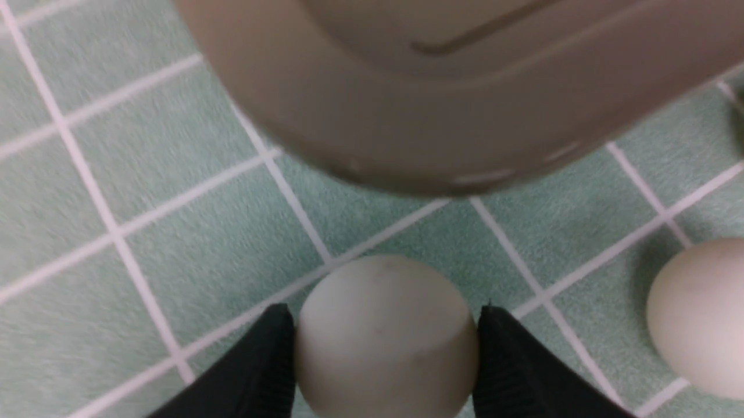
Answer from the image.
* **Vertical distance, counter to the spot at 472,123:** 9 cm
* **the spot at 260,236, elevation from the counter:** 0 cm
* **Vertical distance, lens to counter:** 15 cm
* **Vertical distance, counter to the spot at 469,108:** 9 cm
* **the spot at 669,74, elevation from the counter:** 9 cm
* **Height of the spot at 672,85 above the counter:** 9 cm
